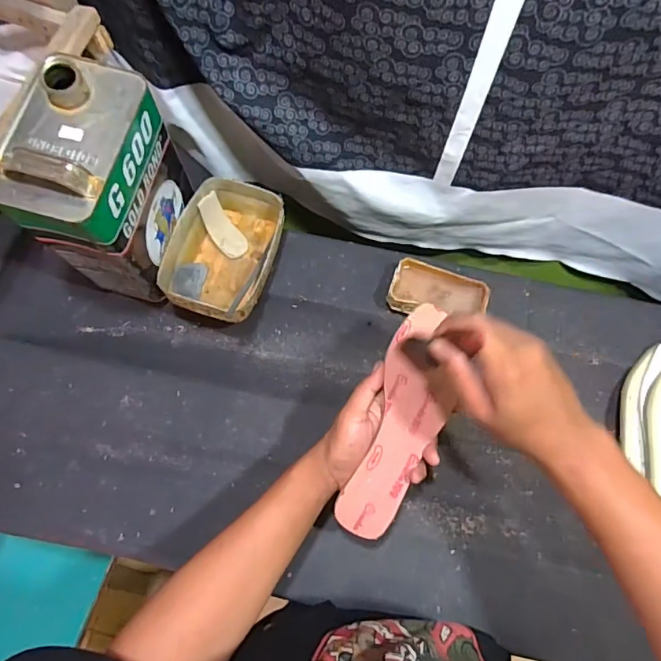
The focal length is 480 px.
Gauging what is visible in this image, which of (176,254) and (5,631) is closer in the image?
(176,254)

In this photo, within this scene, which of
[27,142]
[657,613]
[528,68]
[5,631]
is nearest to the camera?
[657,613]

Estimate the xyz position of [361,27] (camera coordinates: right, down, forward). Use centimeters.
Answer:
(3.6, -34.9, 54.6)

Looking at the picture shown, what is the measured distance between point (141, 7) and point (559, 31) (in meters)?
0.52

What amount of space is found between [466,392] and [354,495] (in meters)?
0.18

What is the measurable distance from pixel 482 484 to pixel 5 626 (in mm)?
801

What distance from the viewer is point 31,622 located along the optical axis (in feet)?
2.54

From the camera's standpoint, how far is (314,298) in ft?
2.15

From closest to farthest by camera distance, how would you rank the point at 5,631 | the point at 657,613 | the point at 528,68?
the point at 657,613 → the point at 528,68 → the point at 5,631

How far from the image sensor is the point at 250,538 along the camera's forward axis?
43.2 centimetres

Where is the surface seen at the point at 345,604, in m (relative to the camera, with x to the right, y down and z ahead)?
(0.017, 0.312, 0.540)

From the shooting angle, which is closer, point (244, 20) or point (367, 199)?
point (244, 20)

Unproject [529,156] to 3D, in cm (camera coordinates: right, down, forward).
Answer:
(29.5, -25.8, 70.6)

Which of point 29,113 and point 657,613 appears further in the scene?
point 29,113

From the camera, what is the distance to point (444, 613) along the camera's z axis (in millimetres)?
542

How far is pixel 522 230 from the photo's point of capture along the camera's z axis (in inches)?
36.48

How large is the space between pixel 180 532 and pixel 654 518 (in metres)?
0.48

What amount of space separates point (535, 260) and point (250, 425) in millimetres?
735

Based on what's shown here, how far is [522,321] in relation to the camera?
2.169 ft

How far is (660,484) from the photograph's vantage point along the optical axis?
1.901 ft

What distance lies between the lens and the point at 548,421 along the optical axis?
36.3 cm

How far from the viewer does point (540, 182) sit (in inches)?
30.47

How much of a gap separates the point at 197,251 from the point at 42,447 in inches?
12.55
